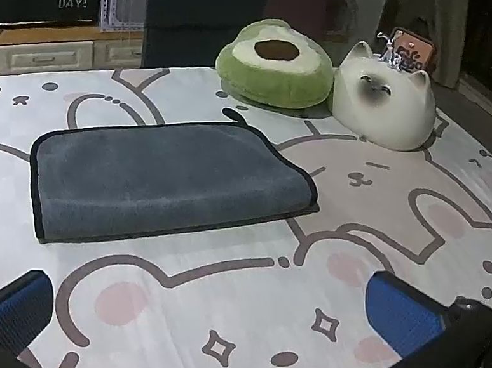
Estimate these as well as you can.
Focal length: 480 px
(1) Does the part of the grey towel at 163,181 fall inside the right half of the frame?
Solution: no
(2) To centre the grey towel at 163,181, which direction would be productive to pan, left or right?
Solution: left
